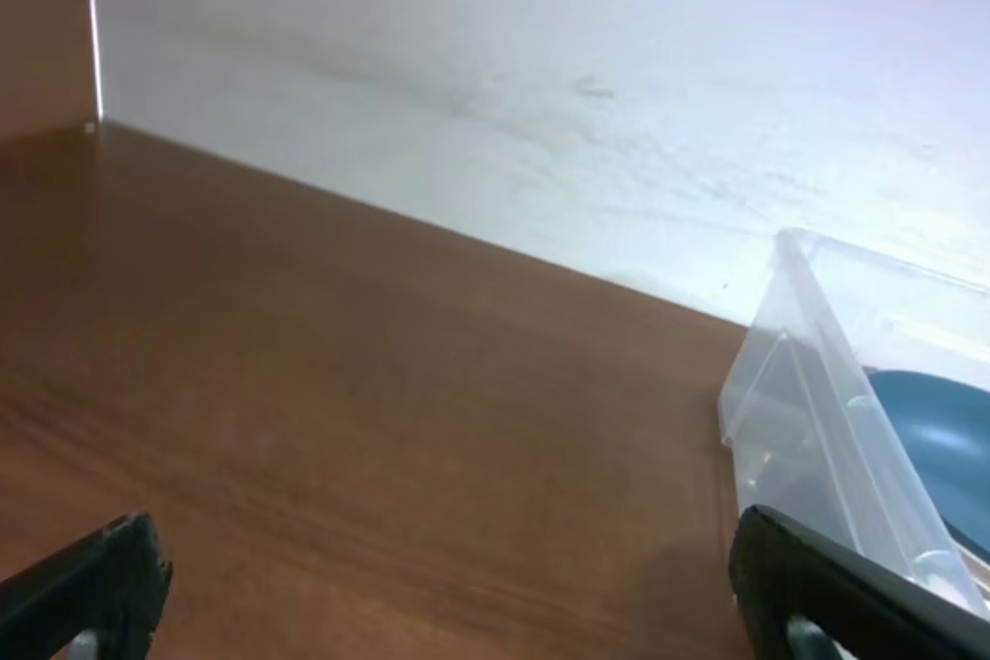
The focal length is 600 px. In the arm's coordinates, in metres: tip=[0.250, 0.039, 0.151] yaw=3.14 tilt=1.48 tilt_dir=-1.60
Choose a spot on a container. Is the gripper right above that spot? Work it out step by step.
Container: pixel (862, 314)
Where the gripper would land: below the picture
Error right in the picture ≈ 0.316 m
Error up in the picture ≈ 0.305 m
Picture right, in the arm's axes = (cos(yaw), sin(yaw)) = (cos(3.14), sin(3.14)) = (-1.000, 0.002)
Picture up, in the arm's axes = (-sin(yaw), cos(yaw)) = (-0.002, -1.000)
Move = error right · picture right + error up · picture up = 0.316 · (-1.000, 0.002) + 0.305 · (-0.002, -1.000) = (-0.317, -0.304) m
New position = tip + move = (0.250, 0.039) + (-0.317, -0.304) = (-0.067, -0.265) m
Length of the move = √((-0.317)² + (-0.304)²) = 0.439 m
Lined up (within 0.02 m)? 0.439 ≥ 0.02, so no
